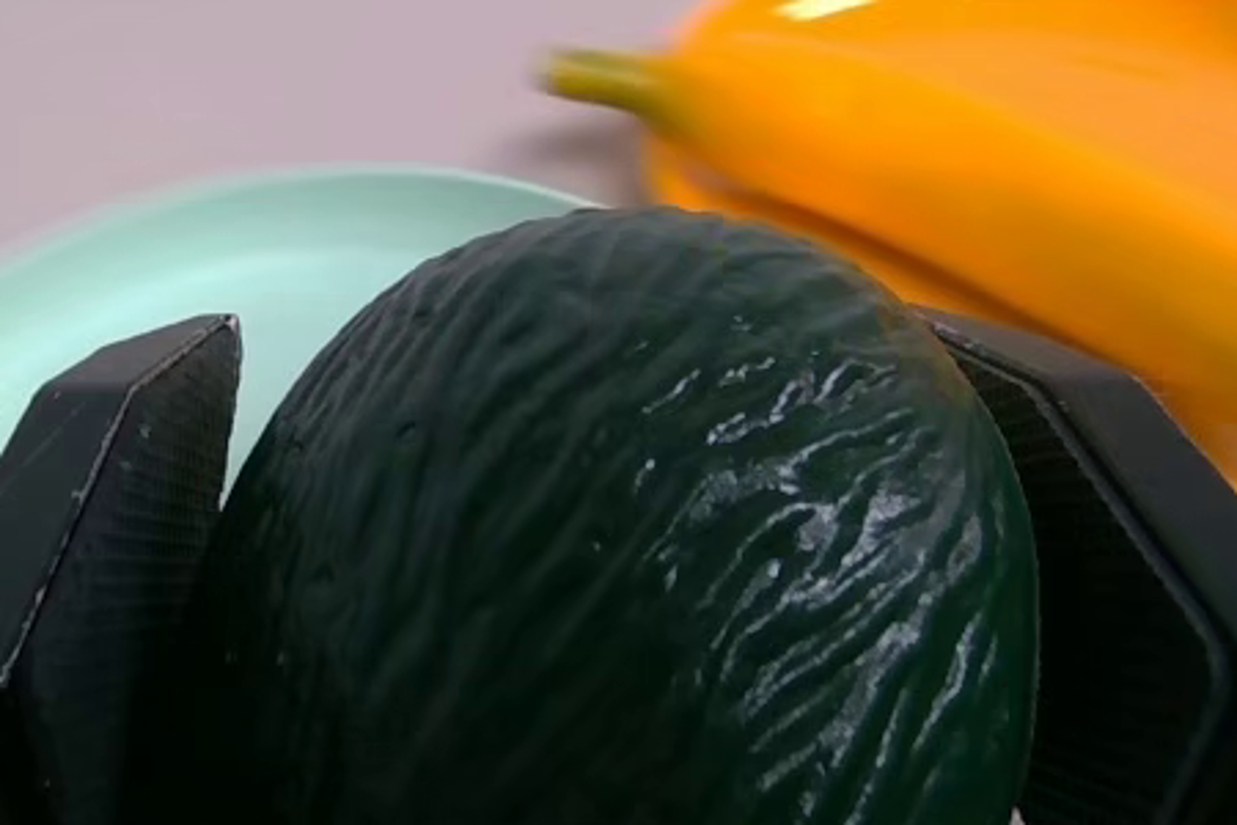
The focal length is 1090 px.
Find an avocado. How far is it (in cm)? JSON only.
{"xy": [614, 592], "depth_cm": 5.9}
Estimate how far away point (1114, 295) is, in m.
0.180
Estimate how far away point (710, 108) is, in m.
0.228
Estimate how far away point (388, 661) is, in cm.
6.1
